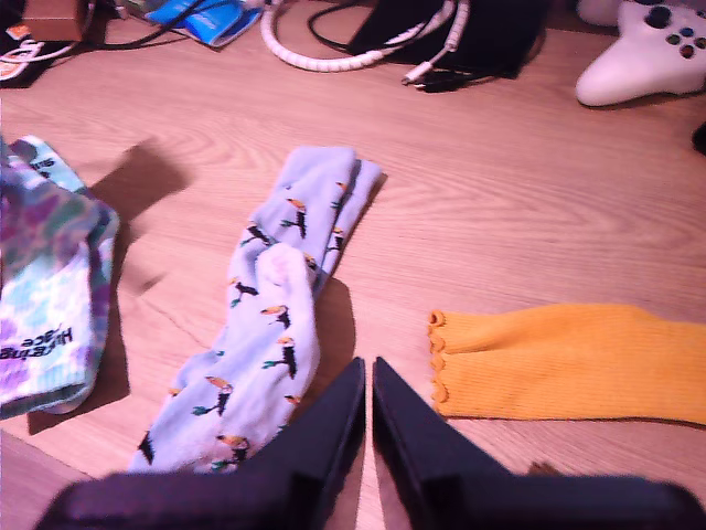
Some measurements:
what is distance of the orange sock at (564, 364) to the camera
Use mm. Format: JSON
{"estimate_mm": 289}

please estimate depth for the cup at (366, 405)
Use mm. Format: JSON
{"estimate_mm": null}

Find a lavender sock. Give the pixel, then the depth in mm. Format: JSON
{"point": [276, 320], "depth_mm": 315}

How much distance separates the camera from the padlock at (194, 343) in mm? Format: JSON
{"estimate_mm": null}

